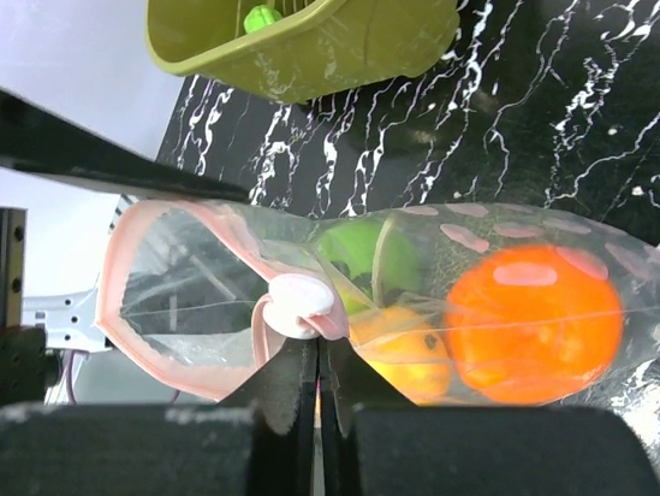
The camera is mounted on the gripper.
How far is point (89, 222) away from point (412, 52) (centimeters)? about 61.0 centimeters
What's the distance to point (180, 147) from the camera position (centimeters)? about 69.3 centimeters
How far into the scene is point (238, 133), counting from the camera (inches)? about 24.2 inches
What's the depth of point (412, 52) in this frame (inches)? about 16.2 inches
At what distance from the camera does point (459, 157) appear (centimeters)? about 42.6 centimeters
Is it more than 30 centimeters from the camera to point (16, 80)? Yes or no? yes
